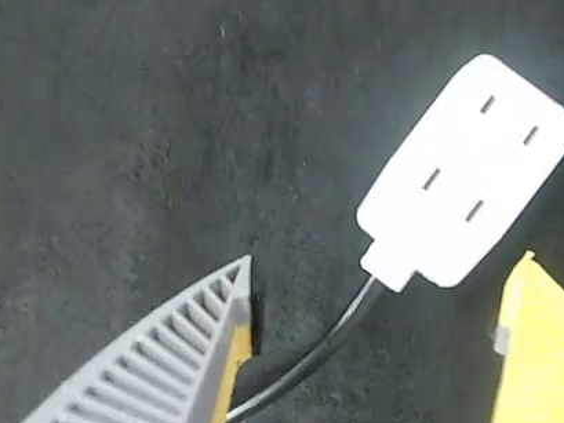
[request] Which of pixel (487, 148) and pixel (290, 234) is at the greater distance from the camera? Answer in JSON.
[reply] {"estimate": "pixel (290, 234)"}
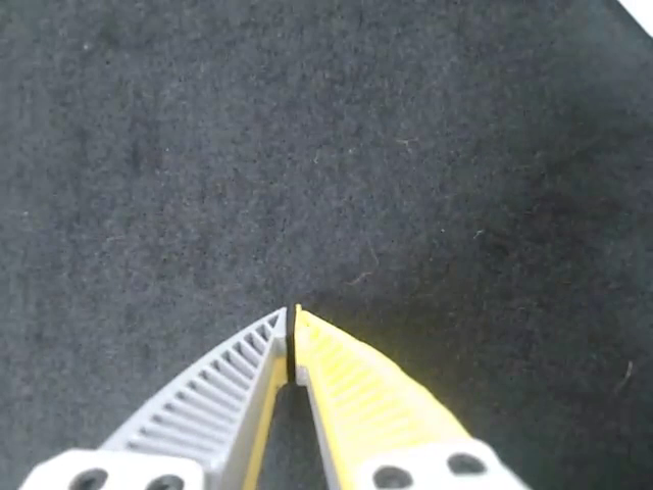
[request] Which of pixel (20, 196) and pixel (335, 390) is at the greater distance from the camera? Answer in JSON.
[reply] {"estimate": "pixel (20, 196)"}
